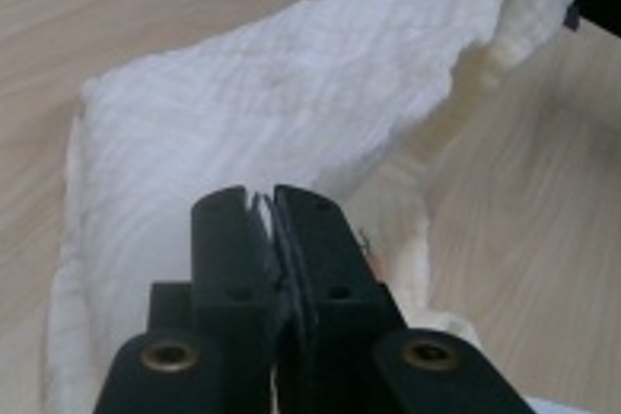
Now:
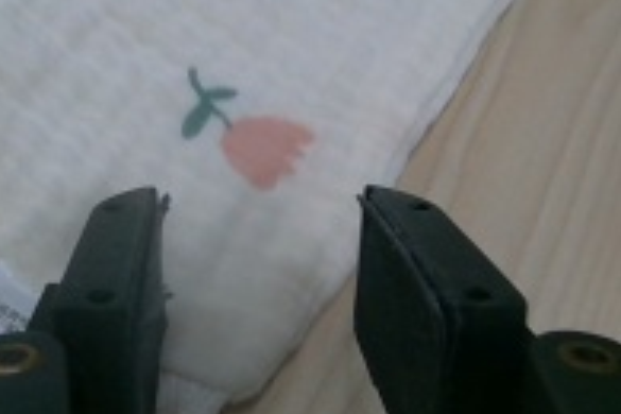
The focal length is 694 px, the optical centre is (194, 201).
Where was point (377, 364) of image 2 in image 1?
on the gripper
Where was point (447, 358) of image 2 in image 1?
on the gripper
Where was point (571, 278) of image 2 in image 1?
out of view
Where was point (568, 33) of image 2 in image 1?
hidden
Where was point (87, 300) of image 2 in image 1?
on the gripper
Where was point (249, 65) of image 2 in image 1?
out of view
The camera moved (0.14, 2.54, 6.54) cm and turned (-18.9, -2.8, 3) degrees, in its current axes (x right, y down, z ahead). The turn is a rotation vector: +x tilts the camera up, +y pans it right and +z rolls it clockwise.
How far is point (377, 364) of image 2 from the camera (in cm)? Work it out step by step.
Match in image 1: it moves with the camera, so can't triangulate
Estimated depth: about 9.2 cm
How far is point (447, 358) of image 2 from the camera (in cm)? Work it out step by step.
Match in image 1: it moves with the camera, so can't triangulate
Estimated depth: about 7.1 cm
